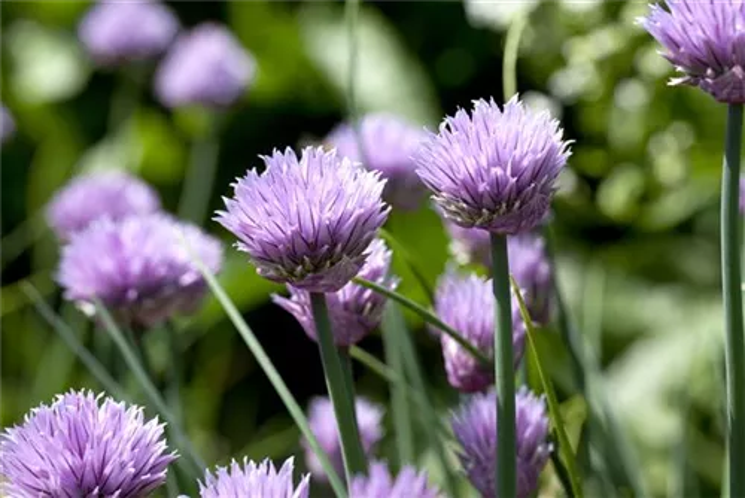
| depth reading for the green stem at pixel (338, 389) (meters) | 0.356 |
| depth reading for the flower head sphere at pixel (307, 218) (meters) | 0.350 |
| depth reading for the point at (434, 161) (meters) | 0.354 |
| depth reading for the blade of grass at pixel (151, 389) (meters) | 0.425 |
| depth reading for the point at (267, 218) (meters) | 0.351 |
| depth reading for the point at (327, 181) (meters) | 0.354 |
